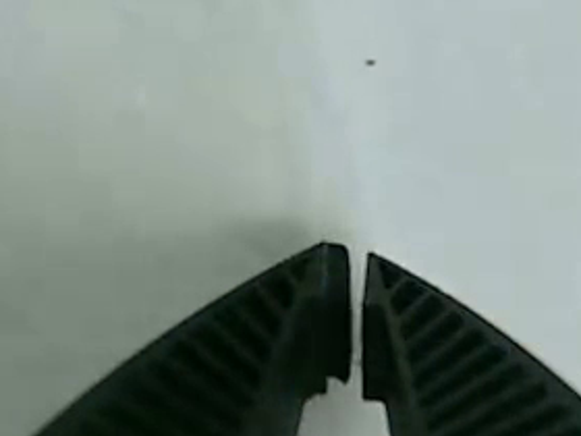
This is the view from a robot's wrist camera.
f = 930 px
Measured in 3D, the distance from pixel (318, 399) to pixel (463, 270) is 27 mm.
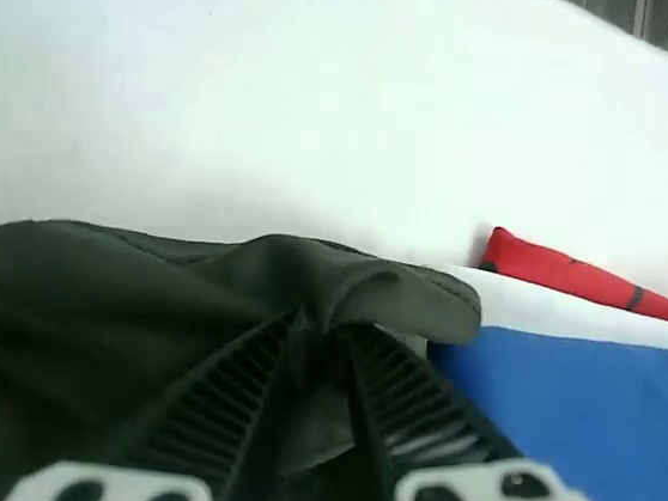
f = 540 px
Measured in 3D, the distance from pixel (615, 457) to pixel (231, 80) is 167 mm.
